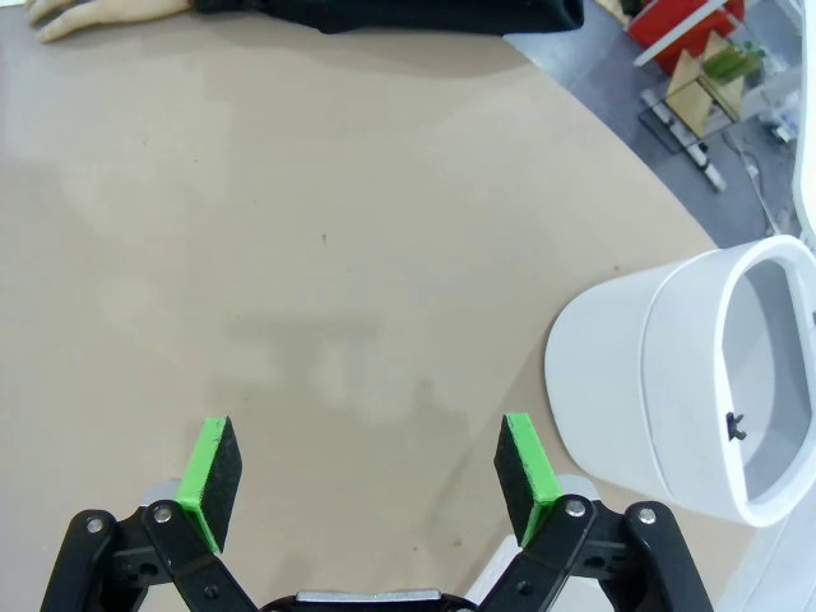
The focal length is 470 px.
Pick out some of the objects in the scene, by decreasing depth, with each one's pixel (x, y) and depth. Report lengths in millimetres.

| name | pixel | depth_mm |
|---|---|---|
| green plant | [732, 63] | 1045 |
| white plastic bin | [690, 384] | 163 |

